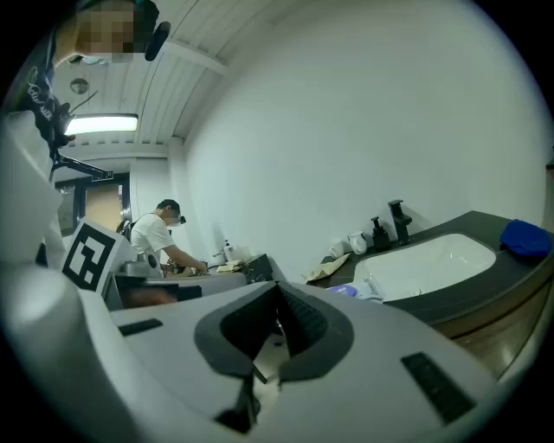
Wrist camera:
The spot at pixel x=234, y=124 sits 97.5 centimeters from the camera.
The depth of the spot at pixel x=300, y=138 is 67.2 centimeters.
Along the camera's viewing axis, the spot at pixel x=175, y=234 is 147.9 centimeters out.
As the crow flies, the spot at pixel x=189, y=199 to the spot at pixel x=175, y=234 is 52.4 centimeters.
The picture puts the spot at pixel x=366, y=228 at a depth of 55.6 centimeters.
